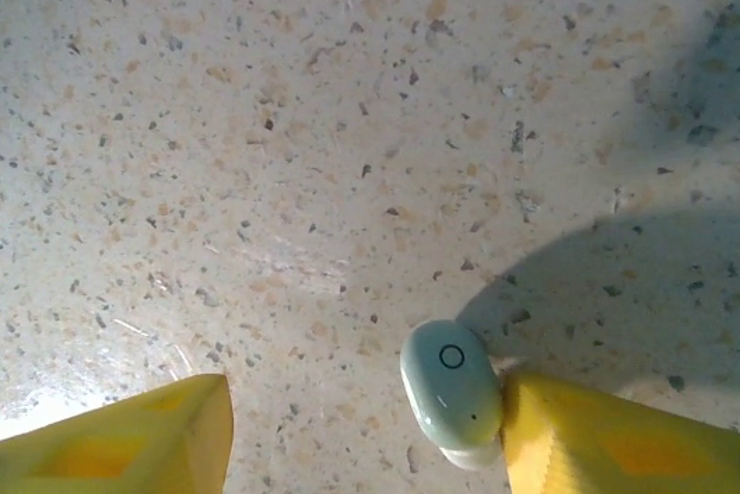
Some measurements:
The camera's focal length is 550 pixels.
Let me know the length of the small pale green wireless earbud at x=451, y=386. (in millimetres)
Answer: It measures roughly 28 millimetres.
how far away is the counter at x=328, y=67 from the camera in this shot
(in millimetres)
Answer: It's about 100 millimetres away.
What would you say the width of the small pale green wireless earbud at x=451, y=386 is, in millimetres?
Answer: Best guess: 15 millimetres.
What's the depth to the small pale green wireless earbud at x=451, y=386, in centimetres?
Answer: Somewhere near 9.1 centimetres.
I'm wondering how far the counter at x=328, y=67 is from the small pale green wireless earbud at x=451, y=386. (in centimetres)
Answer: approx 6.0 centimetres
